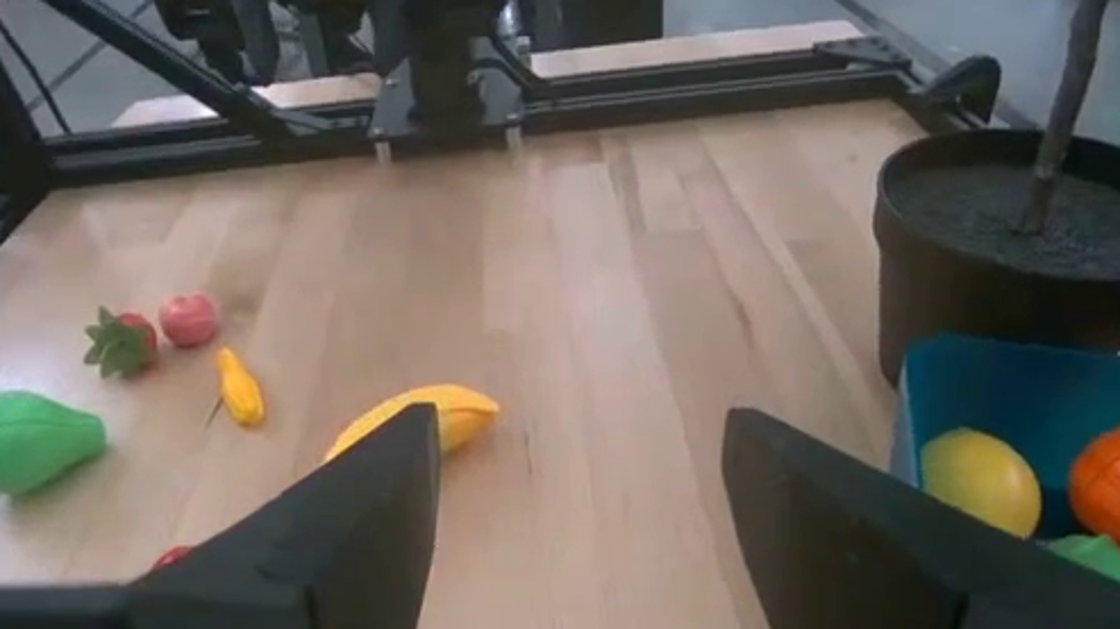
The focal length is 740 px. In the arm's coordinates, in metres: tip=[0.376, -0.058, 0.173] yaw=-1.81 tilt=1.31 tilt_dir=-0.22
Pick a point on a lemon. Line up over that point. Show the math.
Lemon: at (980, 480)
Where the gripper would land: below the image
Offset right in the image ≈ 0.145 m
Offset up in the image ≈ 0.105 m
Image right, in the arm's axes = (cos(yaw), sin(yaw)) = (cos(-1.81), sin(-1.81)) = (-0.237, -0.972)
Image up, in the arm's axes = (-sin(yaw), cos(yaw)) = (0.972, -0.237)
Move = offset right * image right + offset up * image up = 0.145 * (-0.237, -0.972) + 0.105 * (0.972, -0.237) = (0.068, -0.166) m
Target = tip + move = (0.376, -0.058) + (0.068, -0.166) = (0.444, -0.224) m
Distance to move = sqrt(0.068^2 + (-0.166)^2) = 0.179 m
Lined up before the move (within 0.02 m)? 0.179 >= 0.02, so no
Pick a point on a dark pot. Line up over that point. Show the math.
Dark pot: at (950, 291)
Where the gripper would land: below the image
Offset right in the image ≈ 0.152 m
Offset up in the image ≈ 0.165 m
Image right, in the arm's axes = (cos(yaw), sin(yaw)) = (cos(-1.81), sin(-1.81)) = (-0.237, -0.972)
Image up, in the arm's axes = (-sin(yaw), cos(yaw)) = (0.972, -0.237)
Move = offset right * image right + offset up * image up = 0.152 * (-0.237, -0.972) + 0.165 * (0.972, -0.237) = (0.124, -0.187) m
Target = tip + move = (0.376, -0.058) + (0.124, -0.187) = (0.500, -0.245) m
Distance to move = sqrt(0.124^2 + (-0.187)^2) = 0.224 m
Lined up before the move (within 0.02 m)? 0.224 >= 0.02, so no
